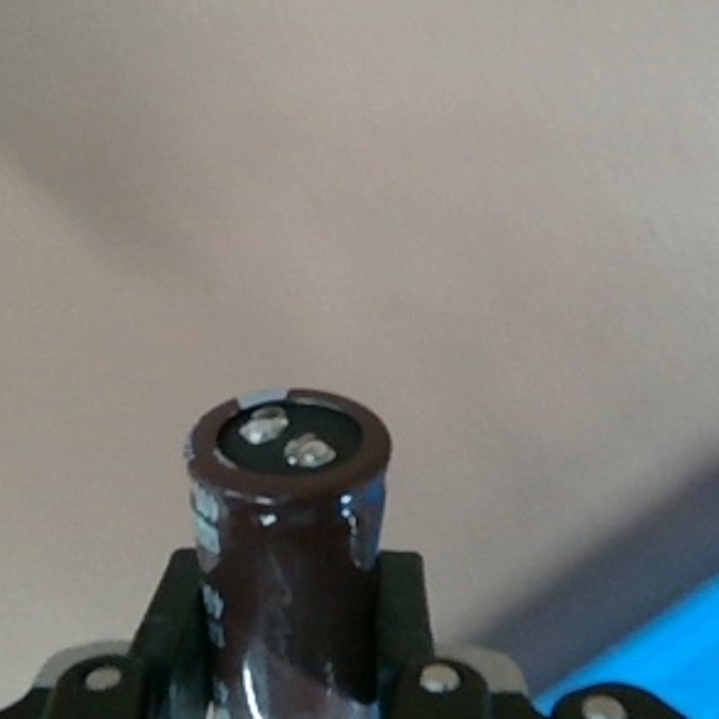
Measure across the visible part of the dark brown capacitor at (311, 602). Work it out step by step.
True span: about 2.4 cm
Opposite edges: (204, 602), (374, 602)
Span in pixels = 374 - 204 = 170 px
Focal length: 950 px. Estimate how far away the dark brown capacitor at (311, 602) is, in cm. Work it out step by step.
Distance from the camera = focal length * true span / span in pixels = 950 * 2.4 / 170 = 13.4 cm
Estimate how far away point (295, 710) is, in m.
0.13
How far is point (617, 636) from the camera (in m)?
0.33
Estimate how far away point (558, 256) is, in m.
0.28
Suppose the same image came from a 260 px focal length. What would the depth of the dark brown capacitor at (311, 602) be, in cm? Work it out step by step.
Distance from the camera = focal length * true span / span in pixels = 260 * 2.4 / 170 = 3.7 cm
